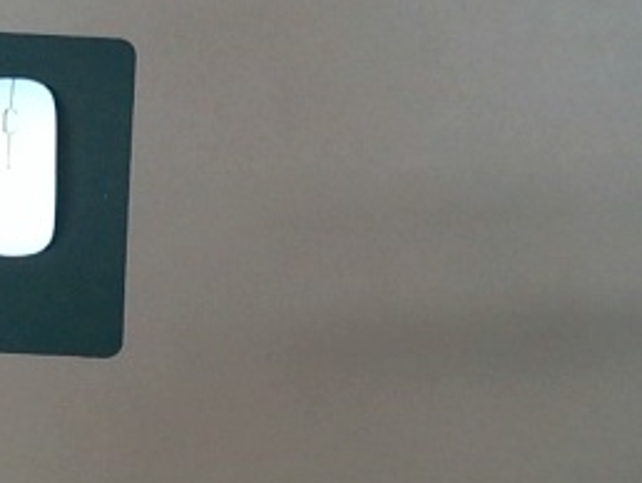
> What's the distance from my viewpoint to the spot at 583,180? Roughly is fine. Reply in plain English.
Around 67 centimetres.
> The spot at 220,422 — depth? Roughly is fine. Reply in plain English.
It's 65 centimetres away.
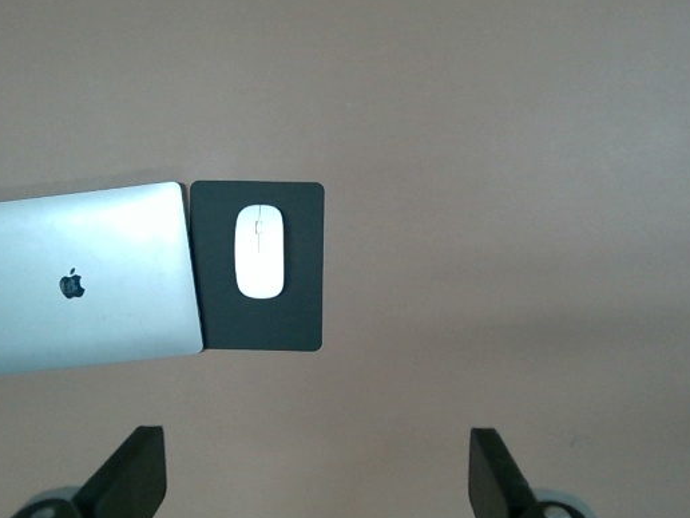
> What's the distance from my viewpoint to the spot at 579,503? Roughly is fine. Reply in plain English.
Around 66 centimetres.
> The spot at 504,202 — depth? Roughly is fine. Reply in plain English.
It's 63 centimetres away.
